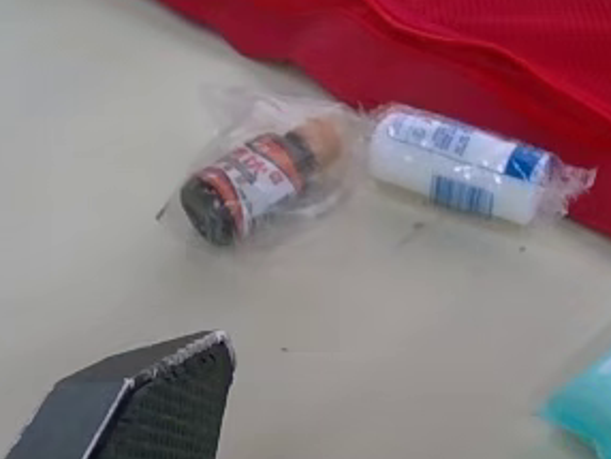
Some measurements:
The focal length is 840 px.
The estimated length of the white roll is 66 mm.
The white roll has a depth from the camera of 303 mm.
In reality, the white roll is 32 mm wide.
